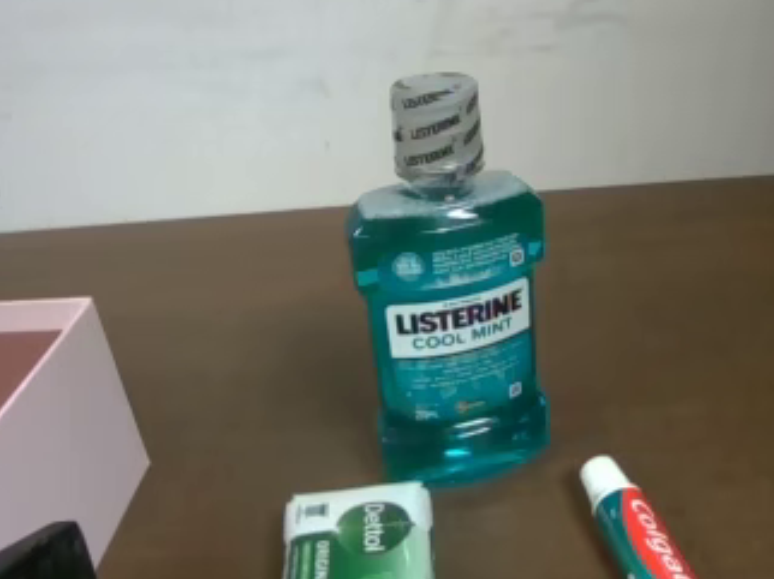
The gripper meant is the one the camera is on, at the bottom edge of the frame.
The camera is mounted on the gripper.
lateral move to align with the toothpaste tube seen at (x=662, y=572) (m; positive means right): 0.069
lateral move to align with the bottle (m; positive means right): -0.010
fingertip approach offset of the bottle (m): 0.195
